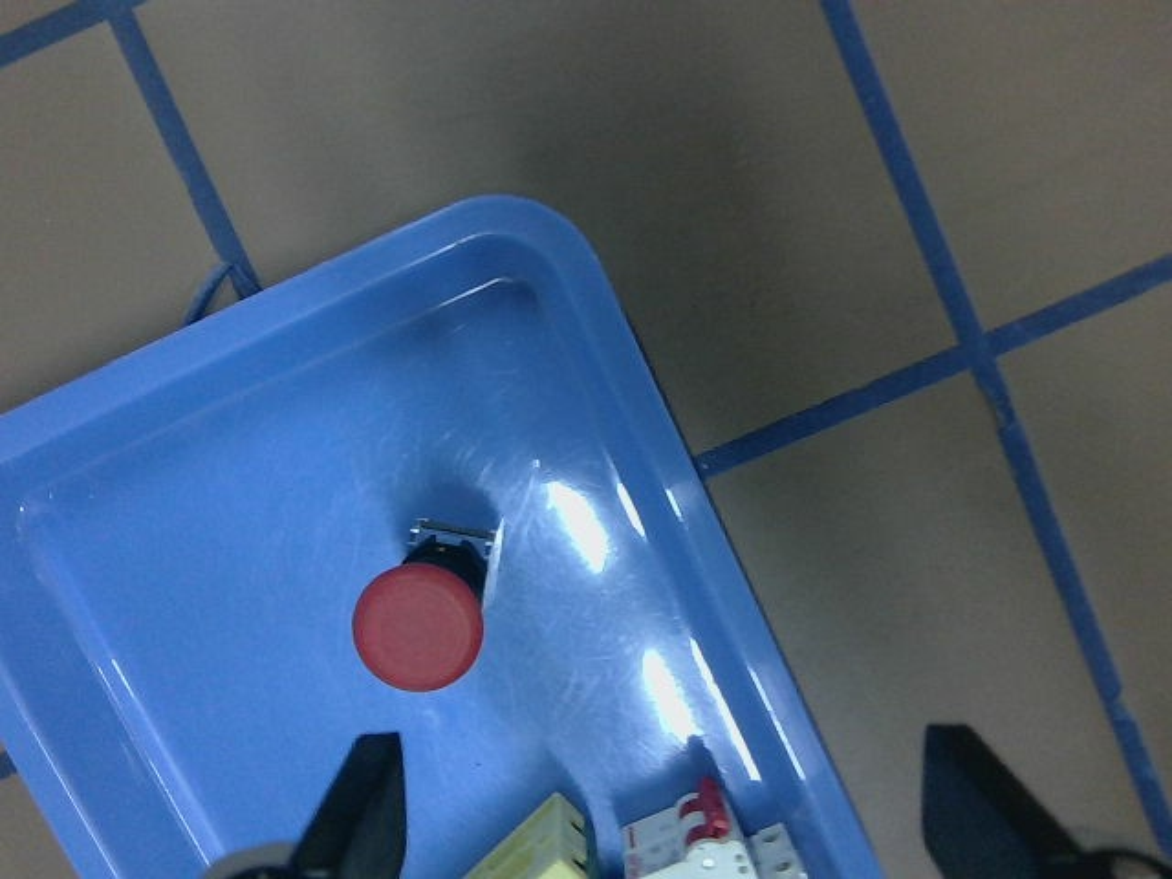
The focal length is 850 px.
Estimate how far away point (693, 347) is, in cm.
29.6
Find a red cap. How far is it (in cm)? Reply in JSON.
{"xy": [416, 614], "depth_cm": 23.5}
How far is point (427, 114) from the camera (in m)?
0.290
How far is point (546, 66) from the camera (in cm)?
28.9
